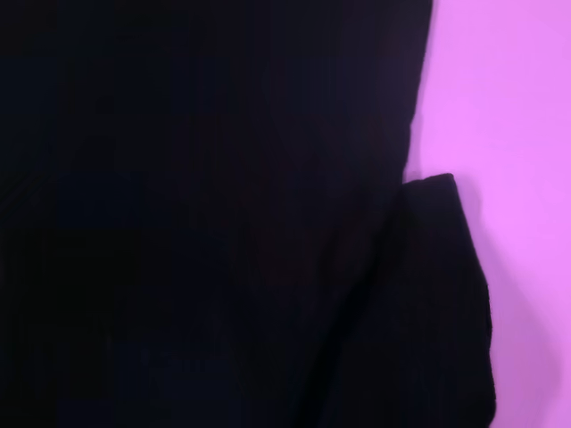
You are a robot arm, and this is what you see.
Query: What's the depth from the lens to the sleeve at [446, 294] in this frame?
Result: about 20.6cm
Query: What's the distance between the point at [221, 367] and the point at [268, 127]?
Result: about 10.8cm
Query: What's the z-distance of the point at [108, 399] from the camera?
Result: about 22.5cm
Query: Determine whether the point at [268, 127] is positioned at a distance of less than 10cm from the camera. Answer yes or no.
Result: no
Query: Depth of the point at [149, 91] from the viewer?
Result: about 27.2cm
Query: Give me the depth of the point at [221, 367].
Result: about 21.8cm
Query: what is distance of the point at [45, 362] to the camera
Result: about 23.8cm
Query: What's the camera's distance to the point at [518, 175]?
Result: about 21.4cm
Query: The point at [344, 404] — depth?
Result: about 20.2cm
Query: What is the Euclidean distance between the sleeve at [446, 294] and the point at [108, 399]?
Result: about 14.3cm
